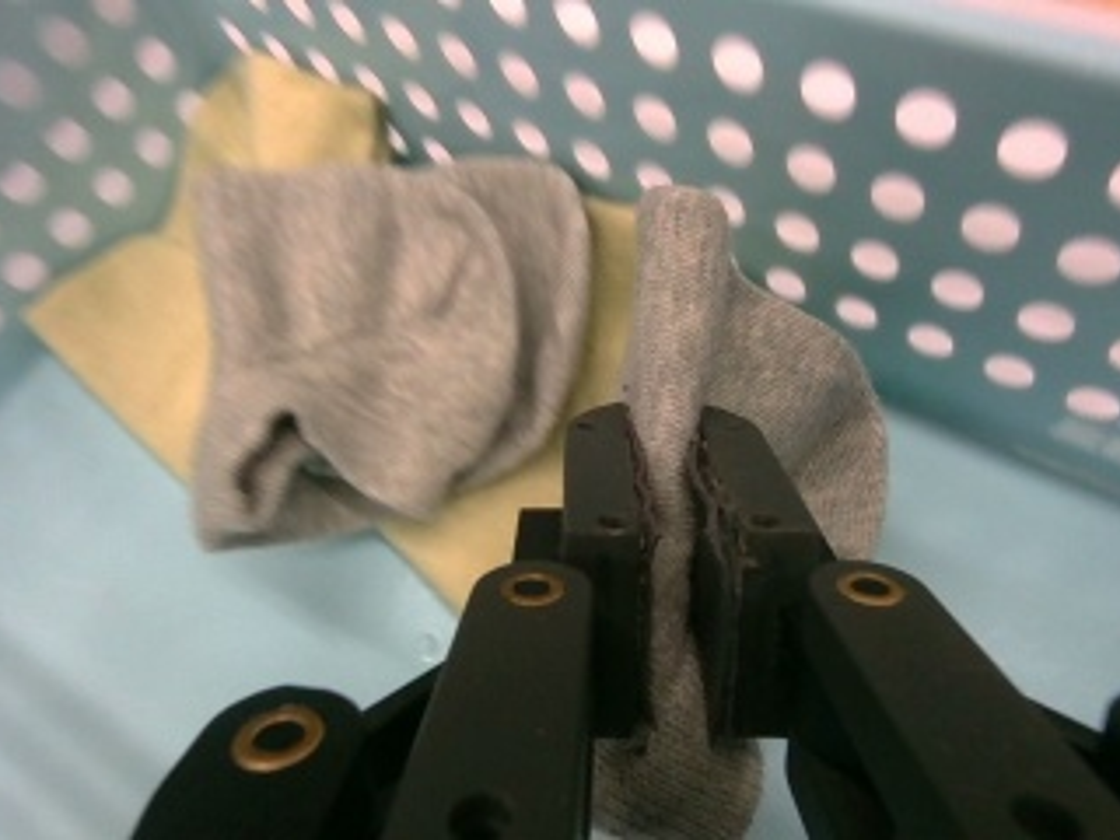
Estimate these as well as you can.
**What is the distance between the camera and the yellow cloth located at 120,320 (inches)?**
7.4 inches

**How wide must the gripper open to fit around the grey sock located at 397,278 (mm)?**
70 millimeters

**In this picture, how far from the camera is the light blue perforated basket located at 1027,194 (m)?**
0.111 meters

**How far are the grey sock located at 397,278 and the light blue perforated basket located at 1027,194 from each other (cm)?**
11.5 centimeters

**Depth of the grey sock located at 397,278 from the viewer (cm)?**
15.9 centimeters

